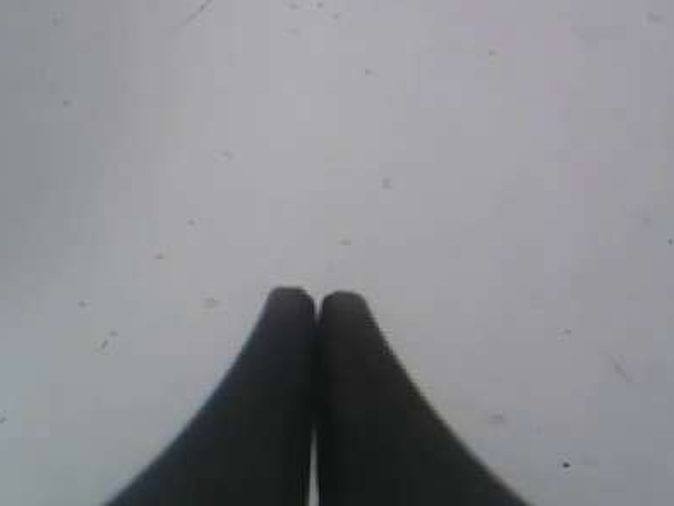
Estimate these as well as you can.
1. i need the depth for the point at 434,148
Use a full sentence.
The distance between the lens and the point at 434,148 is 29.9 centimeters.
2. How much distance separates the camera from the point at 271,26? Use a full sentence.
Looking through the camera, the point at 271,26 is about 30.9 centimeters away.
3. How far off is the point at 445,297 from whoever took this picture? Use a full sentence.
Seen from the camera, the point at 445,297 lies at a depth of 28.9 centimeters.
4. How far into the scene is the point at 594,184, counting from the camera? Use a full sentence.
Measured from the camera, the point at 594,184 is 29.5 centimeters away.
